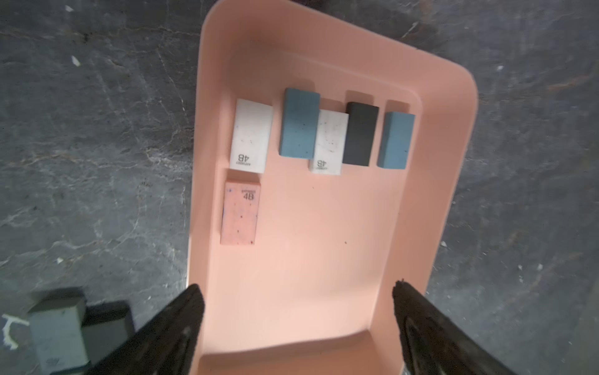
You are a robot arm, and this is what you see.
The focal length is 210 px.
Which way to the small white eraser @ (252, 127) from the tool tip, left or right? left
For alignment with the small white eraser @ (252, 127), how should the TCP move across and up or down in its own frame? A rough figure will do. 30 millimetres left / 54 millimetres up
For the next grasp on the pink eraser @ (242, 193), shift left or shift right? left
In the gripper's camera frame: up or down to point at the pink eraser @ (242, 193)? up
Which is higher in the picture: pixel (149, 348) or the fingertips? the fingertips
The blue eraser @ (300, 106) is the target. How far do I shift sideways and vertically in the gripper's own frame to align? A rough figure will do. 1 millimetre right / 65 millimetres up
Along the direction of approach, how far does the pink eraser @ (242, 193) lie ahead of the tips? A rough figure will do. 65 millimetres
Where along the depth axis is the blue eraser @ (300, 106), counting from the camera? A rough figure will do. 144 millimetres
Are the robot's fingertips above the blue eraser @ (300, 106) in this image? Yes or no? no
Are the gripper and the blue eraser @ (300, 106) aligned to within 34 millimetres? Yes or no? no
